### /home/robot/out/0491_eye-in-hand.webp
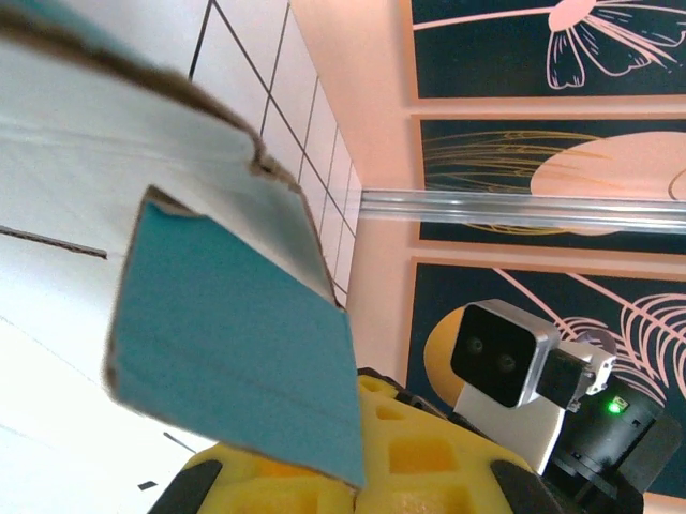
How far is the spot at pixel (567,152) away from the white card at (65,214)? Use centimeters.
The vector from the spot at pixel (567,152) to the white card at (65,214) has a length of 58.7 centimeters.
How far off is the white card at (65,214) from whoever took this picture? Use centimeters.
Along the camera's viewing axis, the white card at (65,214) is 18.0 centimeters out.
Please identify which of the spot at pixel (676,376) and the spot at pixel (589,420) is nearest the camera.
Of the spot at pixel (676,376) and the spot at pixel (589,420), the one in front from the camera's view is the spot at pixel (589,420).
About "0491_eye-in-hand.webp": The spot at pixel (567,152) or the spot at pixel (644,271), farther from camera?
In terms of distance to the camera, between the spot at pixel (567,152) and the spot at pixel (644,271) the larger belongs to the spot at pixel (644,271).
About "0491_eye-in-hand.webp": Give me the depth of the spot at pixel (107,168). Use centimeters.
From where the picture was taken, the spot at pixel (107,168) is about 19.9 centimeters away.
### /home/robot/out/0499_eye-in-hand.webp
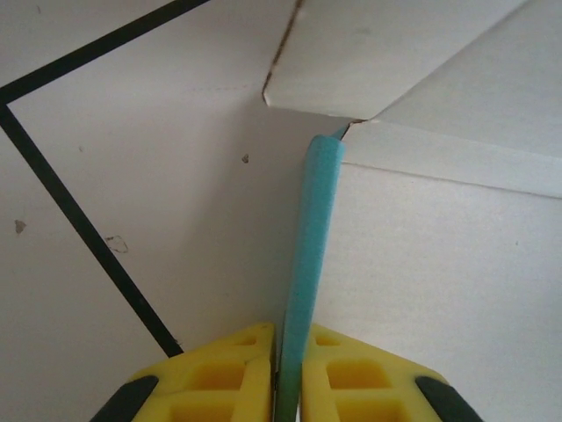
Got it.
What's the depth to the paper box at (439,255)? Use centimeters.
Measured from the camera, the paper box at (439,255) is 10.9 centimeters away.
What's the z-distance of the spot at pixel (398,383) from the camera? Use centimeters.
The range from the camera to the spot at pixel (398,383) is 6.2 centimeters.
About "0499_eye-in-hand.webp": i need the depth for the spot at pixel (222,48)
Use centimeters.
The spot at pixel (222,48) appears at a camera distance of 9.4 centimeters.
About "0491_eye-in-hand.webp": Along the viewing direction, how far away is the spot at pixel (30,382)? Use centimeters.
In camera coordinates, the spot at pixel (30,382) has a depth of 17.1 centimeters.
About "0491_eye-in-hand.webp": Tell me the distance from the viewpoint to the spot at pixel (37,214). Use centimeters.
The camera depth at the spot at pixel (37,214) is 16.8 centimeters.
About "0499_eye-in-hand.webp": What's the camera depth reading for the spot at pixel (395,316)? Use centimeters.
Seen from the camera, the spot at pixel (395,316) lies at a depth of 10.6 centimeters.
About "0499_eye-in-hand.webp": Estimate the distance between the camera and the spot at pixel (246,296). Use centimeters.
The distance from the camera to the spot at pixel (246,296) is 9.6 centimeters.
